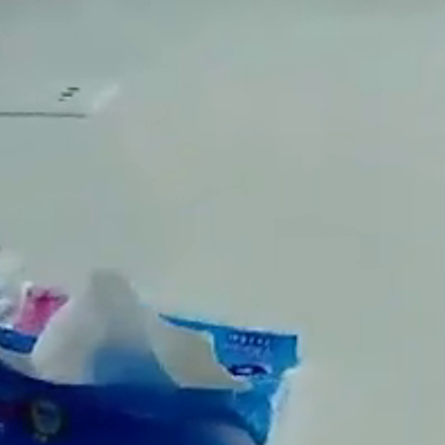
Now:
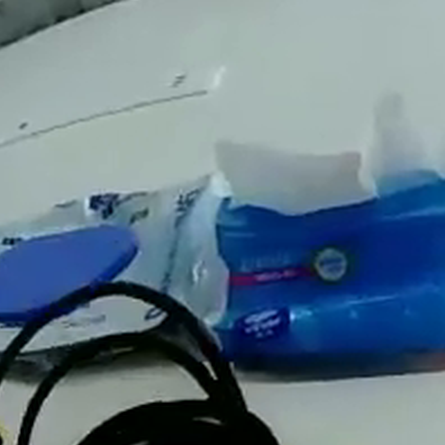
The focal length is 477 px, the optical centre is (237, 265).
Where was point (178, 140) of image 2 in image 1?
[30, 171]
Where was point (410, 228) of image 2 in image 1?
[117, 424]
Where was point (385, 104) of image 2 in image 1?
[252, 187]
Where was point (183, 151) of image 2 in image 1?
[26, 188]
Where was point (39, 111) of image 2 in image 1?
out of view
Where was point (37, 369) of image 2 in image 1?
out of view
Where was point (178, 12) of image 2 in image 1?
out of view
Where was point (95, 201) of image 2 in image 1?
out of view
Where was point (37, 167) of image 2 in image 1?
out of view
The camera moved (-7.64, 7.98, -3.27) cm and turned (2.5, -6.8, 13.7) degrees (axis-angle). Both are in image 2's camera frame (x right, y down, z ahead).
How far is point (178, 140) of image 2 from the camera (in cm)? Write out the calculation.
In image 1: (30, 171)
Lens distortion: too large to triangulate
Estimated depth ≈ 37.4 cm
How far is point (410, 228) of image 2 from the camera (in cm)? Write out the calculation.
In image 1: (117, 424)
Lens distortion: too large to triangulate
Estimated depth ≈ 18.0 cm
